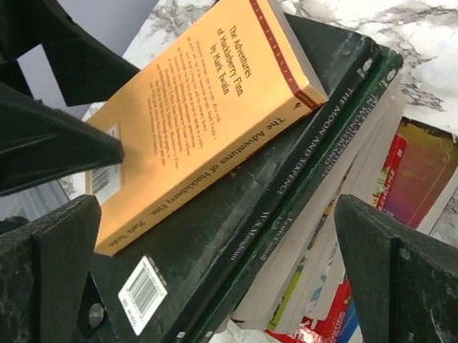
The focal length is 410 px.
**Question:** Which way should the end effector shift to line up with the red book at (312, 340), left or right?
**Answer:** That's right.

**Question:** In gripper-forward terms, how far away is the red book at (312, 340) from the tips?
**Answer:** Around 0.3 inches to go.

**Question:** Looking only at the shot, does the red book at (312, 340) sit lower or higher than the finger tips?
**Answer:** The red book at (312, 340) is lower in the shot.

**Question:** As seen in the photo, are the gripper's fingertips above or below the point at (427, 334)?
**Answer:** In the photo, the gripper's fingertips are above the point at (427, 334).

